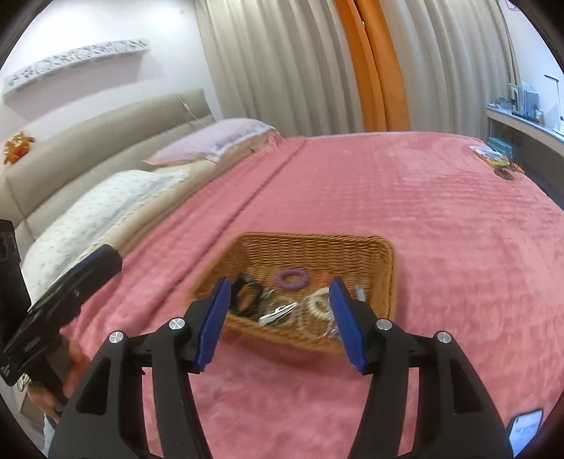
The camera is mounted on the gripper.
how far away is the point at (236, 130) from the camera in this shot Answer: ~107 cm
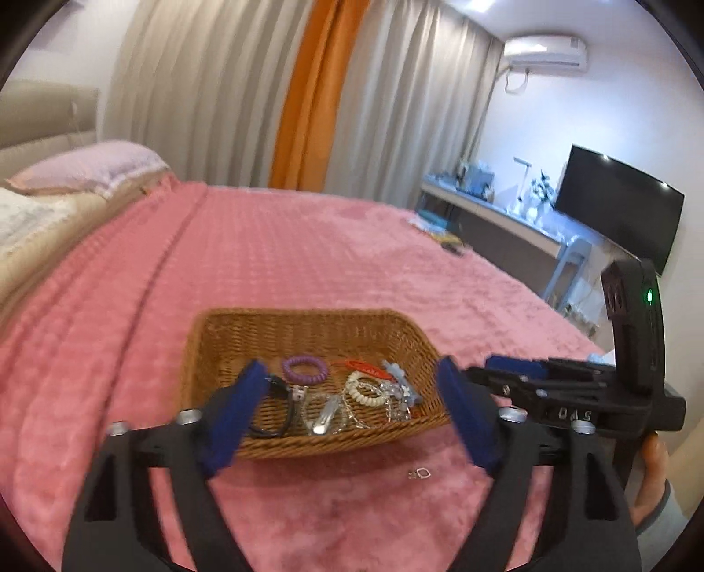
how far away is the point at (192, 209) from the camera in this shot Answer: ~76 cm
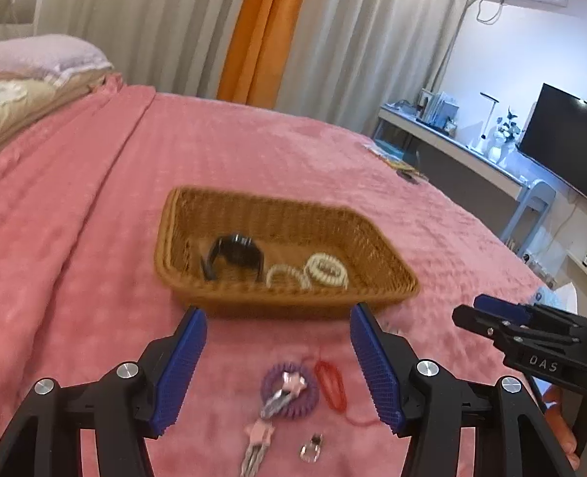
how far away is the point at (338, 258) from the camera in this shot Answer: ~43 cm
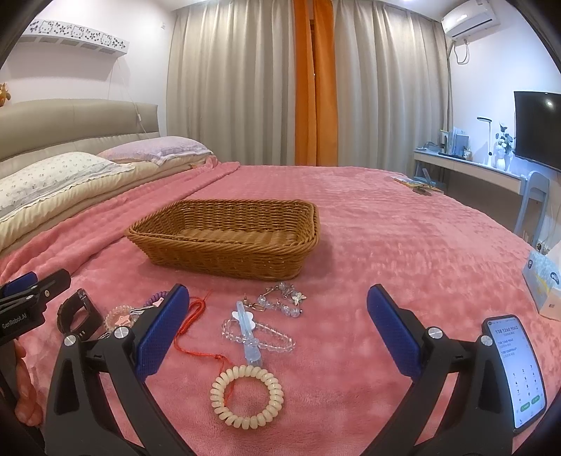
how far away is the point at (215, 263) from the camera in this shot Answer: ~27 cm
